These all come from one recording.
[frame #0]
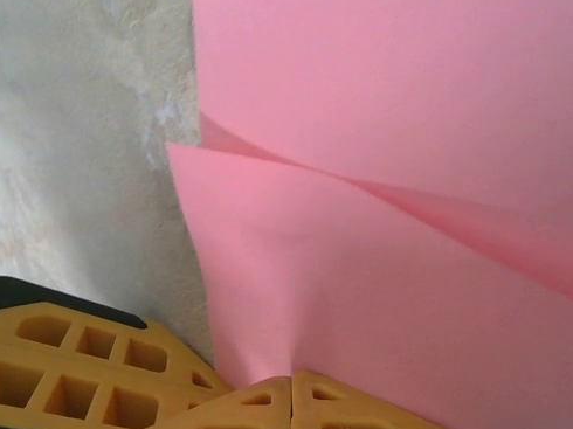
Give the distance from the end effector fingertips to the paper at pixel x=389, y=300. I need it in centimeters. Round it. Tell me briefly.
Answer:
approx 4 cm
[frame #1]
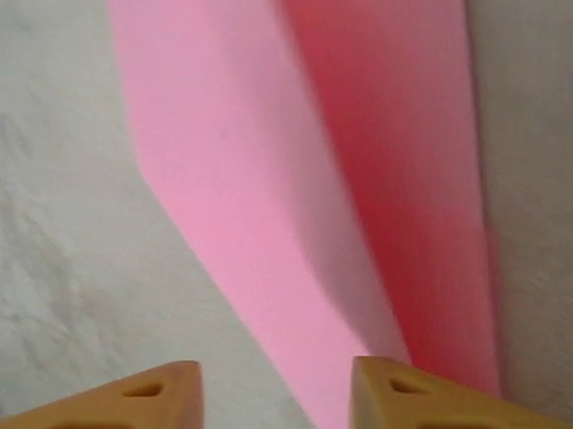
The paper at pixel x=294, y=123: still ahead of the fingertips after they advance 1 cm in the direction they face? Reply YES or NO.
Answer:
YES
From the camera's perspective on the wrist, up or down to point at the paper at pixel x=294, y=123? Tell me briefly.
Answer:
Up, in the image.
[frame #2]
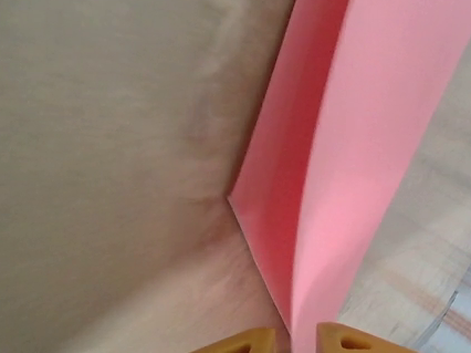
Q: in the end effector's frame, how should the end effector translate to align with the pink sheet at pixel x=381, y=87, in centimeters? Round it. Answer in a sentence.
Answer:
Jog 3 cm to the right and 4 cm up.
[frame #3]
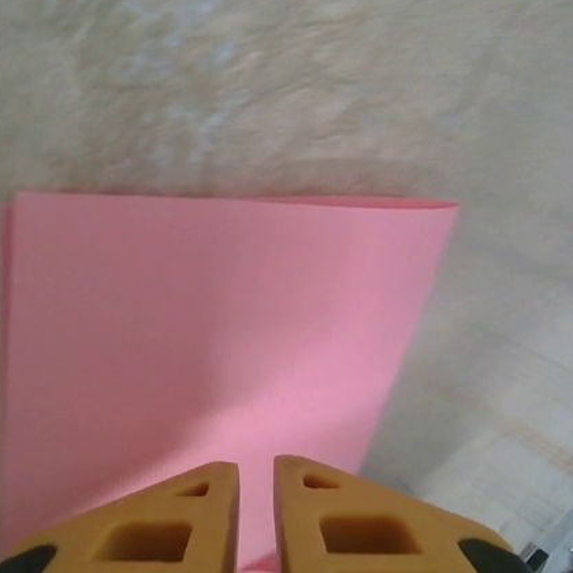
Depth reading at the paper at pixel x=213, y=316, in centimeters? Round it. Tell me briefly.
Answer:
9 cm from the camera.
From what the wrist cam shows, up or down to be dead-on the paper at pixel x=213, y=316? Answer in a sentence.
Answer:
Go up to aim at the paper at pixel x=213, y=316.
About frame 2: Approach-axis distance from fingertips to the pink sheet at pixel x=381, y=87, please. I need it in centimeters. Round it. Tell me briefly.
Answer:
5 cm or so.
